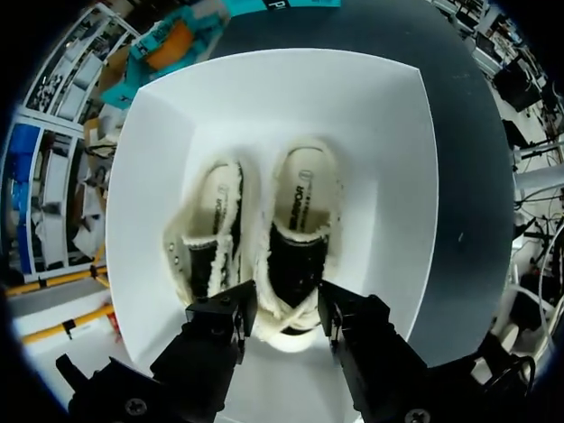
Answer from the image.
Prompt: Find out if pixel x=274, y=361 is farther than 0.2 metres from the camera
Format: JSON
Response: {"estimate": true}

Prompt: Find out if pixel x=383, y=146 is farther than 0.5 metres from the camera
Format: JSON
Response: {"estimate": false}

Prompt: Find out if pixel x=224, y=70 is farther than 0.09 metres from the camera
Format: JSON
Response: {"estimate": true}

Prompt: Find out if pixel x=280, y=51 is farther than 0.21 metres from the camera
Format: JSON
Response: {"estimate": false}

